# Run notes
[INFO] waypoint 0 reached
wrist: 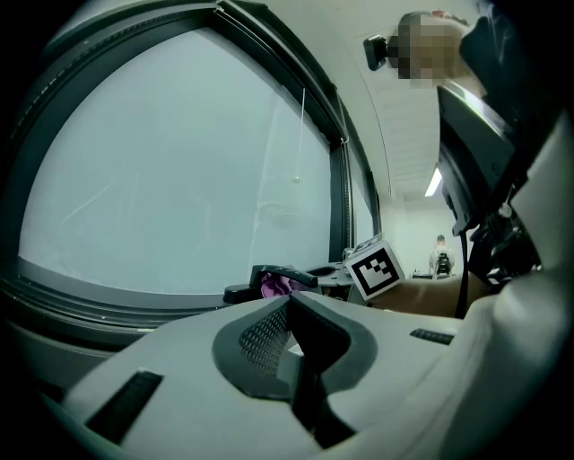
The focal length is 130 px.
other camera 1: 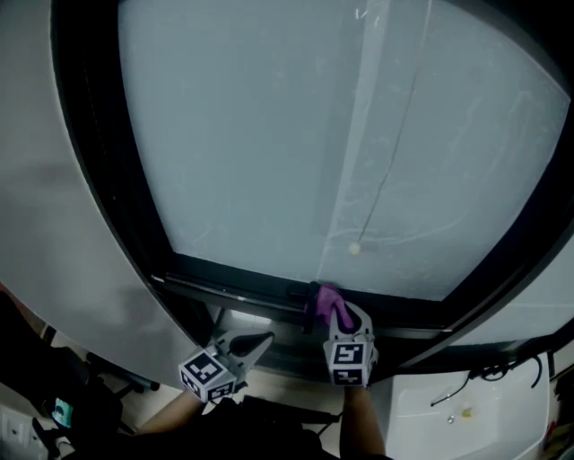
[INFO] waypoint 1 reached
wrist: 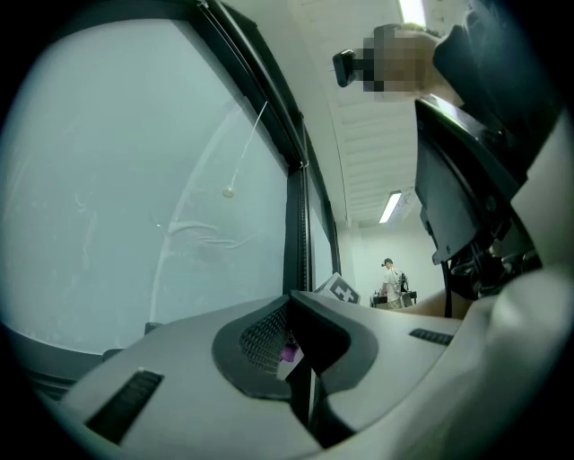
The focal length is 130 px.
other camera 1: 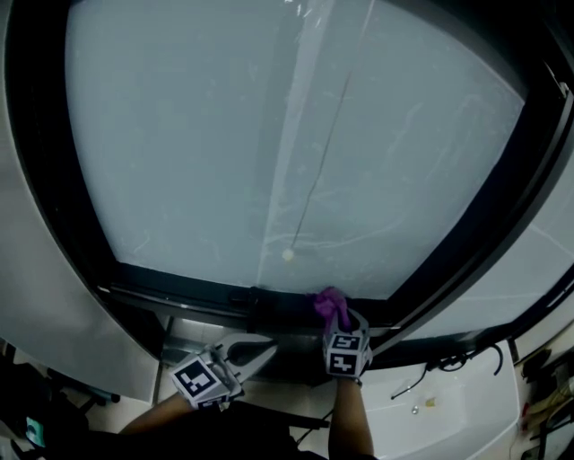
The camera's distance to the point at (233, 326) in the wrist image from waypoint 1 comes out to 6 centimeters.
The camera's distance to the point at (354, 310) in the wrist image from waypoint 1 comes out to 7 centimeters.
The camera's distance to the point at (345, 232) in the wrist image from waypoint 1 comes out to 288 centimeters.
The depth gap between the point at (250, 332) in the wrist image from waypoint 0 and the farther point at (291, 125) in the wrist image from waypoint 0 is 36 centimeters.
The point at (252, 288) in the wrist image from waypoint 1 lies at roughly 31 centimeters from the camera.
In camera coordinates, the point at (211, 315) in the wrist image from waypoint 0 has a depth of 7 centimeters.
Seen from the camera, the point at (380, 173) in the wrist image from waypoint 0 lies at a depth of 201 centimeters.
